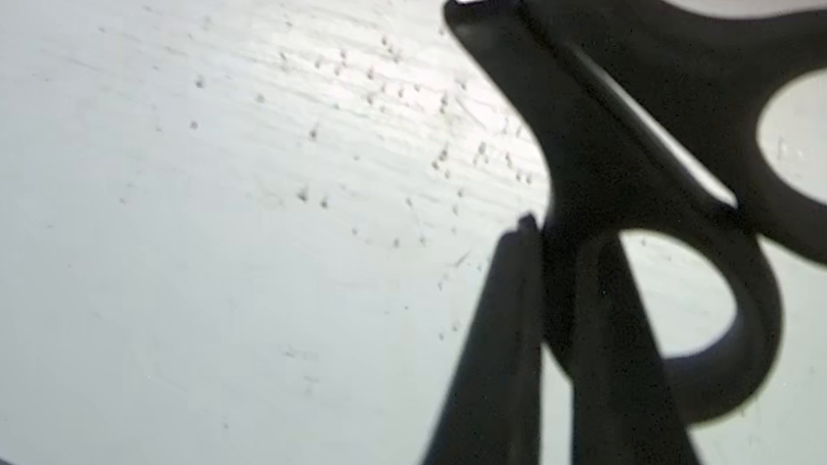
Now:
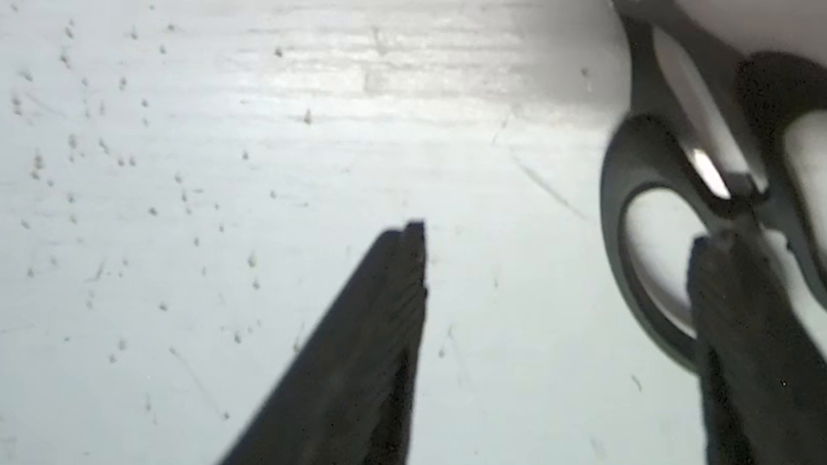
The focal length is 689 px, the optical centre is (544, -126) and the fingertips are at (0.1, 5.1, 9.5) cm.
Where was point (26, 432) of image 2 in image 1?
[328, 371]
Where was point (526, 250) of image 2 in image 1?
out of view
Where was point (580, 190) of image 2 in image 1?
out of view
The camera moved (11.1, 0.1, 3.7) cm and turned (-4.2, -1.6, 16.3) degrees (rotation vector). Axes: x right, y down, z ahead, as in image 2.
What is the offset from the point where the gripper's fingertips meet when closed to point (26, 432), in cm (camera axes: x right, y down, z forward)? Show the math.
In image 1: (328, 371)
Lens distortion: small
Corrected for the turn = (328, 371) rotated by (4.2, 1.6, -16.3) degrees = (491, 331)
Disparity in x = 491 - 26 = 465 px
Pixels from centre = 491 - 544 = -53 px
Depth = (focal length * move right - pixels from centre * move ahead) / disparity = (689 * 11.1 - (-53) * 3.7) / 465 = (7647.9 - (-196.1)) / 465 = 7844 / 465 = 16.9 cm
Right of the camera: about -12.8 cm
Down from the camera: about 12.8 cm
From the fingertips = (right, down, depth) - fingertips = (-12.8, 12.8, 16.9) - (0.1, 5.1, 9.5) = (-12.9, 7.7, 7.4) cm
Would closing now pinch that exact spot? no
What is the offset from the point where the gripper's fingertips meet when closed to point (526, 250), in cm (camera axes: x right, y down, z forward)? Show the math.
In image 1: out of view, so can't triangulate
Depth by eye: about 14.0 cm
Right of the camera: about -0.4 cm
Down from the camera: about 7.2 cm
From the fingertips = (right, down, depth) - fingertips = (-0.4, 7.2, 14.0) - (0.1, 5.1, 9.5) = (-0.5, 2.1, 4.5) cm
Would closing now pinch that exact spot? no
